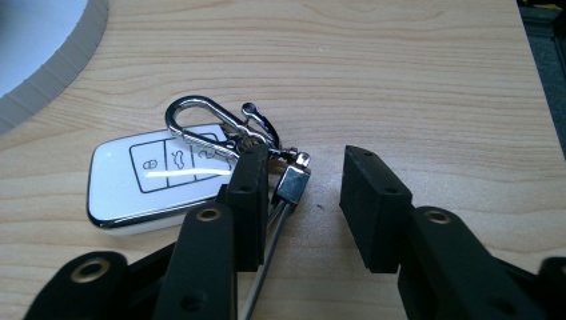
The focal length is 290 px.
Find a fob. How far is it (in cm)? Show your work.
Location: (158, 175)
Edge pixels: (150, 133), (168, 225)
Size in the image = sqrt((168 - 150)^2 + (225 - 133)^2) = 94 px
Physical size: about 3.8 cm
Depth = focal length * physical size / size in the image = 290 * 3.8 / 94 = 11.7 cm
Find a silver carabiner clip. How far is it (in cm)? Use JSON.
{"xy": [244, 136], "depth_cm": 11.0}
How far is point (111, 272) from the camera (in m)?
0.055
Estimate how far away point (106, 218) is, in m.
0.102
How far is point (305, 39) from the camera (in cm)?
15.6
